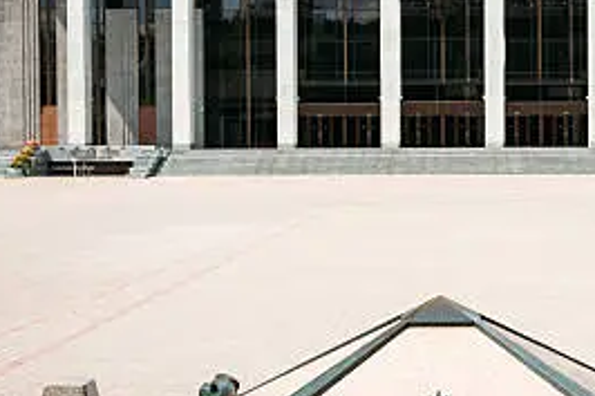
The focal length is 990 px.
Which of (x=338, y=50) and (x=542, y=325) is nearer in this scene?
(x=542, y=325)

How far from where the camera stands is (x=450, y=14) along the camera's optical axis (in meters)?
59.0

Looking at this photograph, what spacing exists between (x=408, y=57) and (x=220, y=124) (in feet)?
40.2

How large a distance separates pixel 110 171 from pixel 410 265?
3921 centimetres

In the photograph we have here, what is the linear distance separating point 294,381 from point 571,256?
11560 millimetres

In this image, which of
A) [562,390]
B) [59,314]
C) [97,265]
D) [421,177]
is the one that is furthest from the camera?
[421,177]

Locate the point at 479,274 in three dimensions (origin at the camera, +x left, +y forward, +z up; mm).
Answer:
(-2578, 13879, -1082)

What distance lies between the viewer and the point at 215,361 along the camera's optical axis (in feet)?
30.4

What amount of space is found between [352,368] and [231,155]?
47658 millimetres

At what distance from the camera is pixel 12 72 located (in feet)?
207

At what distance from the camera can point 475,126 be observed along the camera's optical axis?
59.6m

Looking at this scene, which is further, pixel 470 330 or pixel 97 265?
pixel 97 265

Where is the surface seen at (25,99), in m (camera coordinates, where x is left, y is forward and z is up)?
(16.25, 62.92, 6.00)

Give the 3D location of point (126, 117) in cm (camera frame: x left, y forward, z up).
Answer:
(1029, 6256, 494)

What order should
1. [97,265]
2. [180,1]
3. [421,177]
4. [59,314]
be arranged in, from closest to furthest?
[59,314] < [97,265] < [421,177] < [180,1]

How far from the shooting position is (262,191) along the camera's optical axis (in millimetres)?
37082

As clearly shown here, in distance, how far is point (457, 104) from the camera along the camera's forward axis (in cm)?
5931

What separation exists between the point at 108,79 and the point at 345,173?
1940 cm

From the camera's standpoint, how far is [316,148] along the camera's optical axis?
57905mm

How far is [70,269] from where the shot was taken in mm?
16039

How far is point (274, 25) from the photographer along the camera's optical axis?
198 ft

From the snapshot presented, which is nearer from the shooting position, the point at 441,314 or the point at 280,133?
the point at 441,314

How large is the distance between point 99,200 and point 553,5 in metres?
34.9
